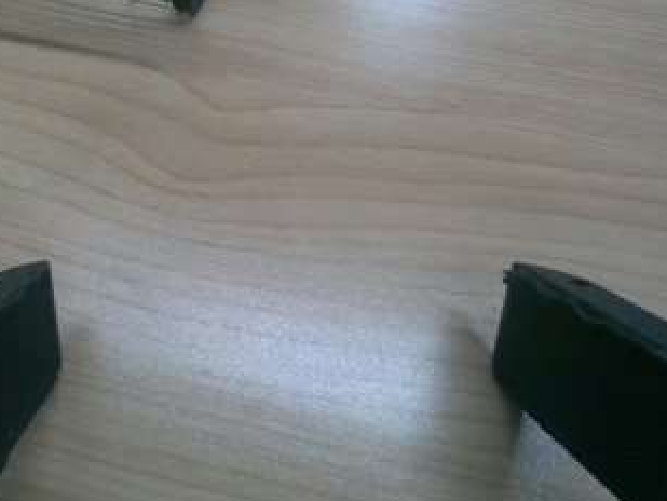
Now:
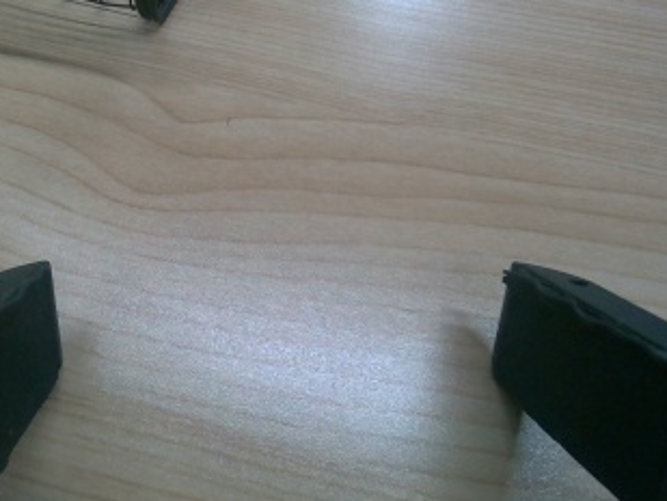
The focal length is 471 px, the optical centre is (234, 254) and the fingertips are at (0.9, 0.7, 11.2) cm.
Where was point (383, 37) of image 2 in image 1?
[413, 28]
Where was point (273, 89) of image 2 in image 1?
[307, 78]
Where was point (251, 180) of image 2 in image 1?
[291, 166]
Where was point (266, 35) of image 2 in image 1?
[298, 26]
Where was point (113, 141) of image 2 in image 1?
[152, 129]
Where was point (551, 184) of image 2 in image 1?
[585, 170]
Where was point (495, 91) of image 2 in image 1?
[526, 80]
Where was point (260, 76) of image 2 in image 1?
[293, 65]
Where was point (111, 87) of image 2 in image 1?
[147, 77]
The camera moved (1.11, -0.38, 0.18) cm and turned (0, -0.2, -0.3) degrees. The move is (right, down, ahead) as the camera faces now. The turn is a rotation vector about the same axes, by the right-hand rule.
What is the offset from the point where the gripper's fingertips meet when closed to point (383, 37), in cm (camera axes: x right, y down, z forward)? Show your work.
Same point in image 1: (413, 28)
Lens distortion: small
Without the rotation = (413, 28) rotated by (0, 0.2, 0.3) degrees = (416, 29)
Parallax in x = 416 - 383 = 33 px
Pixels from centre = 416 - 234 = 182 px
Depth = (focal length × move right - pixels from centre × move ahead) / parallax = (471 × 1.11 - 182 × 0.18) / 33 = (522.81 - 32.76) / 33 = 490.05 / 33 = 14.8 cm
Right of the camera = (x - centre x) × depth / focal length = (383 - 234) × 14.8 / 471 = 4.7 cm
Down from the camera = (y - centre y) × depth / focal length = (37 - 254) × 14.8 / 471 = -6.8 cm
From the fingertips = (right, down, depth) - fingertips = (4.7, -6.8, 14.8) - (0.9, 0.7, 11.2) = (3.8, -7.5, 3.6) cm
Between the fingers? no
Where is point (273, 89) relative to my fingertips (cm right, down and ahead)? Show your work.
Same point in image 1: (307, 78)
Lens distortion: small
Without the rotation = (307, 78) rotated by (0, 0.2, 0.3) degrees = (310, 78)
Parallax in x = 310 - 273 = 37 px
Pixels from centre = 310 - 234 = 76 px
Depth = (focal length × move right - pixels from centre × move ahead) / parallax = (471 × 1.11 - 76 × 0.18) / 37 = (522.81 - 13.68) / 37 = 509.13 / 37 = 13.8 cm
Right of the camera = (x - centre x) × depth / focal length = (273 - 234) × 13.8 / 471 = 1.1 cm
Down from the camera = (y - centre y) × depth / focal length = (89 - 254) × 13.8 / 471 = -4.8 cm
From the fingertips = (right, down, depth) - fingertips = (1.1, -4.8, 13.8) - (0.9, 0.7, 11.2) = (0.2, -5.5, 2.6) cm
Between the fingers? no
